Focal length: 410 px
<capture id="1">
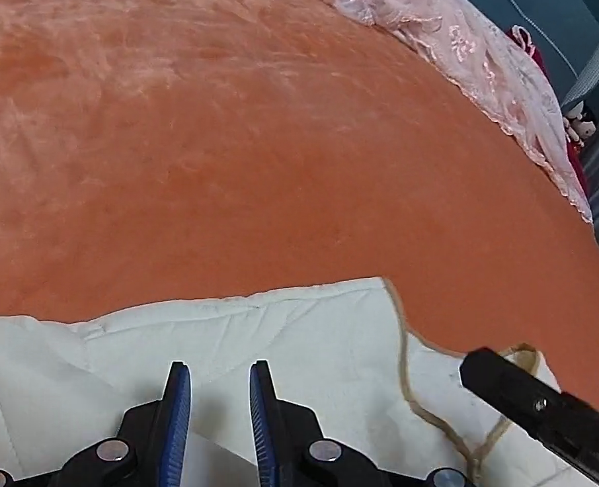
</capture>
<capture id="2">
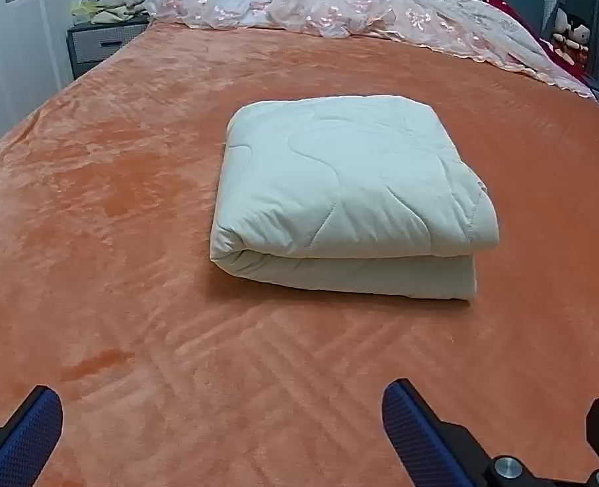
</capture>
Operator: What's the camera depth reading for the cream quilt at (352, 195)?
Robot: The depth is 33.4 cm.
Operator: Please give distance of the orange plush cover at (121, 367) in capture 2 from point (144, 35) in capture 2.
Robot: Roughly 122.6 cm.
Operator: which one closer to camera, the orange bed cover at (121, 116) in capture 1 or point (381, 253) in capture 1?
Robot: That would be the orange bed cover at (121, 116) in capture 1.
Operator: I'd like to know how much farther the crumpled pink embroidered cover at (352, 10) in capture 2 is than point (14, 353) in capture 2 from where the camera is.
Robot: 95.8 cm.
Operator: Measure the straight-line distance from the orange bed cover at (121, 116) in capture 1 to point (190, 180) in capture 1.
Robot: My estimate is 6.3 cm.
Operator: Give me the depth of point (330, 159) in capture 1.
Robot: About 32.8 cm from the camera.
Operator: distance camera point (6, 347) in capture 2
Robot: It's about 27.6 cm away.
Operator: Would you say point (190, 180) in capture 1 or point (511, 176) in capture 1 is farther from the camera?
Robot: point (511, 176) in capture 1
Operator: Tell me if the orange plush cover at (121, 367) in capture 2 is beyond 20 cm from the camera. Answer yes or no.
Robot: Yes.
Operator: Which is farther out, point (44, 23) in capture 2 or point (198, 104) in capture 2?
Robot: Point (44, 23) in capture 2 is more distant.
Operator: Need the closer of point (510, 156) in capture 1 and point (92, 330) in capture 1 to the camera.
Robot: The nearer one is point (92, 330) in capture 1.
